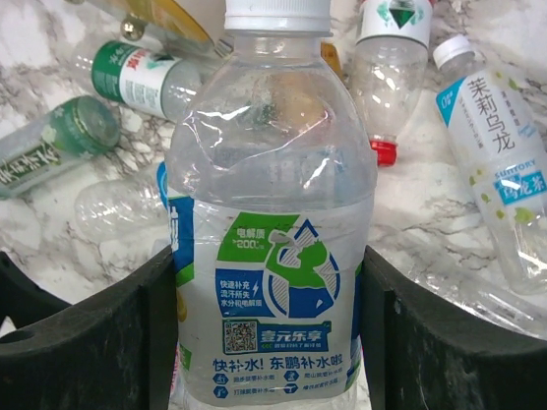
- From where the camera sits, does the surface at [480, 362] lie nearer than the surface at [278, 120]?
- yes
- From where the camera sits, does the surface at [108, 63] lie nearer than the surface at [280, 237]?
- no
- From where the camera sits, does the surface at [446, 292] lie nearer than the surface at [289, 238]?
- no
